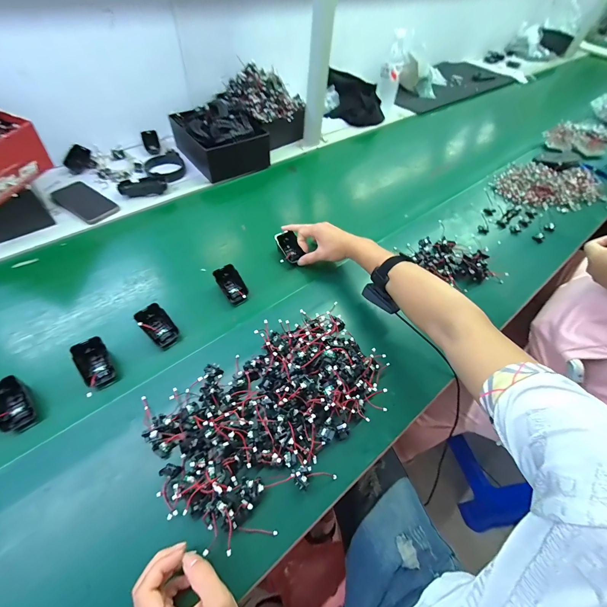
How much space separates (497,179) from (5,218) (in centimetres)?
119.4

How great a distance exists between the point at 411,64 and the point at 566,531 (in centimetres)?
152.5

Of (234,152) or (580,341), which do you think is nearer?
(580,341)

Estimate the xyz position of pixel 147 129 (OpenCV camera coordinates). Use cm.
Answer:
(-43.8, -48.9, 83.7)

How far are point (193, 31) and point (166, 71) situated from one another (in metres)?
0.120

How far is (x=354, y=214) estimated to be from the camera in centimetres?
138.3

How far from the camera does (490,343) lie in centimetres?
35.4

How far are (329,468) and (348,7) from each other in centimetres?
224.8

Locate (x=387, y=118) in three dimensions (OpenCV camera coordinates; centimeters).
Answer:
(32.1, -70.7, 113.8)

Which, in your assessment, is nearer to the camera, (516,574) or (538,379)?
(516,574)

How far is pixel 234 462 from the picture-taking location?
39.0cm

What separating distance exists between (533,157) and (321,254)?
2.773 feet

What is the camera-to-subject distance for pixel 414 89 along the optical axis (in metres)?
1.244

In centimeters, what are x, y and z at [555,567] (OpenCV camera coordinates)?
(18.3, 19.2, 21.6)

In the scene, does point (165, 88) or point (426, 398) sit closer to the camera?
point (426, 398)

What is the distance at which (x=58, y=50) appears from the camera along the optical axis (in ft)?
2.268

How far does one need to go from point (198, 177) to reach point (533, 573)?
0.908 m

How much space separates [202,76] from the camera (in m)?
0.851

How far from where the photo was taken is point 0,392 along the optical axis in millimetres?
405

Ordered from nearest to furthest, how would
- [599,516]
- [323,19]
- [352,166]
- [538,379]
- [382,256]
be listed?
[599,516] < [538,379] < [382,256] < [323,19] < [352,166]

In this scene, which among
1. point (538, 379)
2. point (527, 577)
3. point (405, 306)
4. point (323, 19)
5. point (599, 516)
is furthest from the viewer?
point (323, 19)

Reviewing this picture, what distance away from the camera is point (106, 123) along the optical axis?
2.603ft

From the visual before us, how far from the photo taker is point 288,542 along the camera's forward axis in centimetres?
36.7
